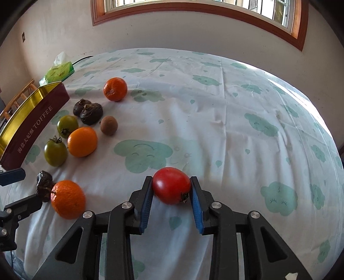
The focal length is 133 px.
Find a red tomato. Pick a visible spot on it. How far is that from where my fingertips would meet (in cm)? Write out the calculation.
Where the fingertips would meet: pixel (172, 183), depth ≈ 12.9 cm
Red tomato: pixel (171, 185), depth ≈ 10.0 cm
Forward = object depth − fingertip depth = 10.0 − 12.9 = -2.9 cm
Right of the fingertips ≈ -0.1 cm
Down from the fingertips ≈ -0.6 cm
Total distance = √(forward² + right² + down²) = √((-2.9)² + (-0.1)² + (-0.6)²) = 3.0 cm
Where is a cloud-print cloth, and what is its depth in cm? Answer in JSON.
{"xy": [236, 129], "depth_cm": 17.3}
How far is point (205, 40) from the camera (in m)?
0.60
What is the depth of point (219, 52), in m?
0.63
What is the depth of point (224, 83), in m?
0.26
